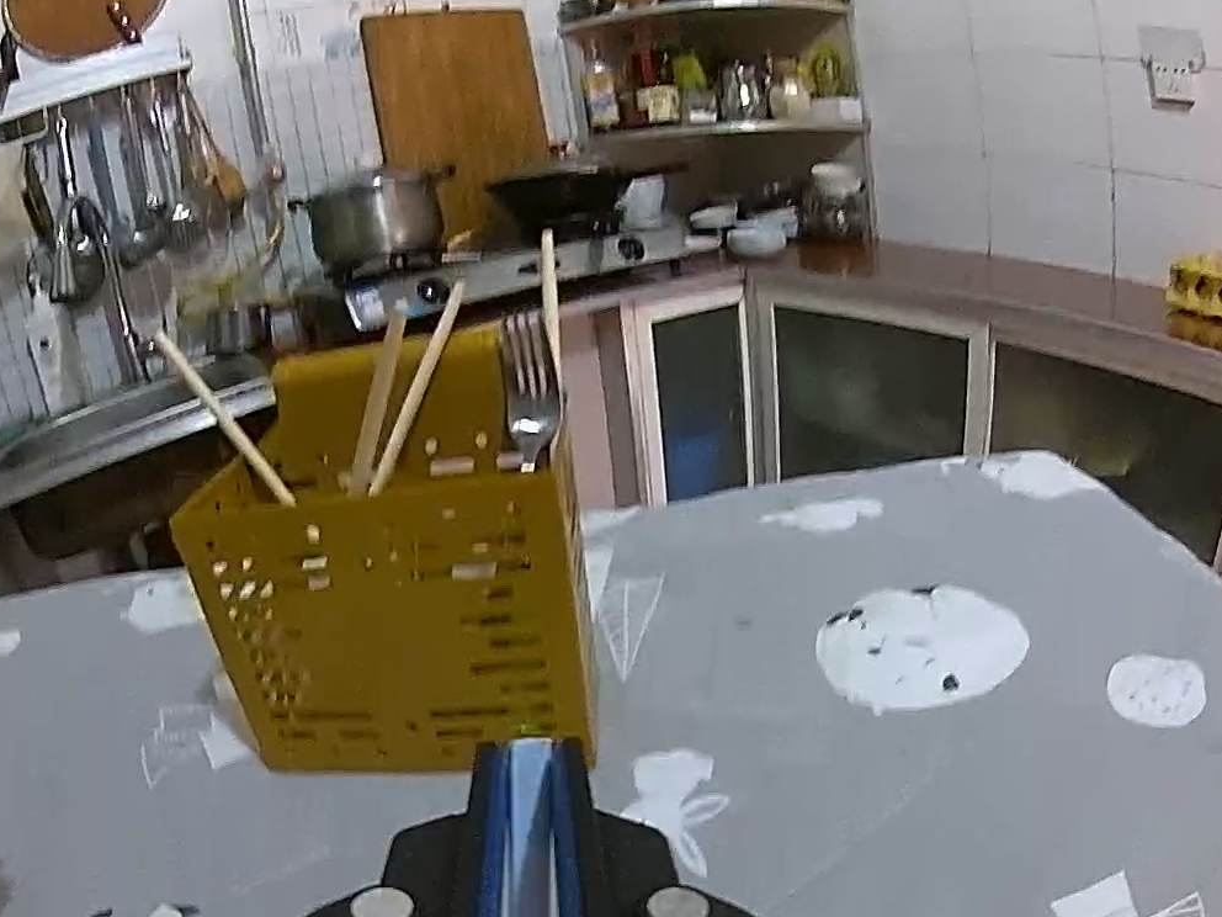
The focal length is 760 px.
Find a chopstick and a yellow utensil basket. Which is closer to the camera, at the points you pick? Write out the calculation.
Chopstick: pixel (175, 356), depth ≈ 31.9 cm
Yellow utensil basket: pixel (400, 629), depth ≈ 28.7 cm
Depths: 28.7 < 31.9
Closer: yellow utensil basket
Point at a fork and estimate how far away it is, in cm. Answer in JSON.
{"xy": [524, 345], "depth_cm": 30.7}
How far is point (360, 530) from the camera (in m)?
0.268
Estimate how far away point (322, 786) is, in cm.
31.9
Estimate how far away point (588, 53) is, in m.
1.670
